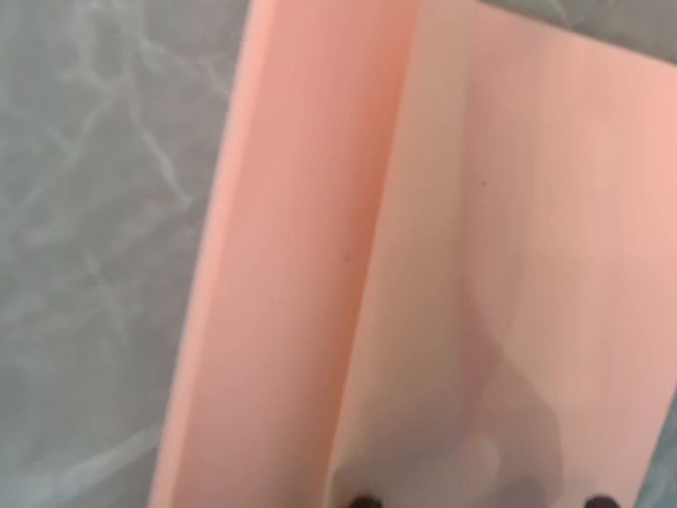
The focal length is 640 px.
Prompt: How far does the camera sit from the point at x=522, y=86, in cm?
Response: approximately 8.8 cm

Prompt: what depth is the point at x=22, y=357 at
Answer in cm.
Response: approximately 8.8 cm

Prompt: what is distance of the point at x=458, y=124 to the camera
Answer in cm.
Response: approximately 8.8 cm

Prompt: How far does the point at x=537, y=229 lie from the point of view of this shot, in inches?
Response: approximately 3.8 in

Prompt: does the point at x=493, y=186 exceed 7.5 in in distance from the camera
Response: no

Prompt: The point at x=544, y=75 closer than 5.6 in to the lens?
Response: yes

